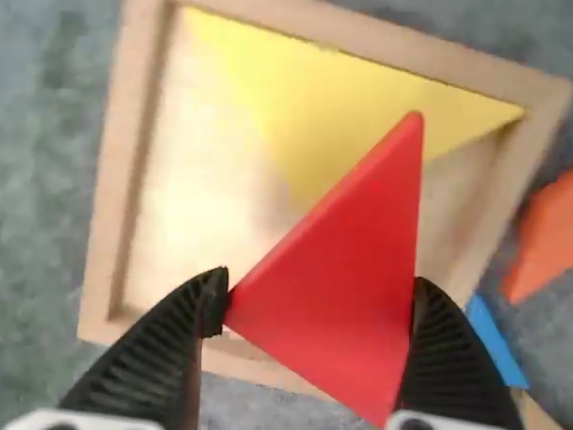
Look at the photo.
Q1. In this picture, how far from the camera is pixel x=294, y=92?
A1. About 12.8 cm.

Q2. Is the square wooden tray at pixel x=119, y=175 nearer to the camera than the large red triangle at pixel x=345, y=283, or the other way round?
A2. The large red triangle.

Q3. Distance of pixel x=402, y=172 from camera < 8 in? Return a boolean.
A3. True

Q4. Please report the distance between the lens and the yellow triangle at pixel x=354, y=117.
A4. About 12.8 cm.

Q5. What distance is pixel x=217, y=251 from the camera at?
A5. About 15.2 cm.

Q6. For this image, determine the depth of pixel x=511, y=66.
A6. About 12.3 cm.

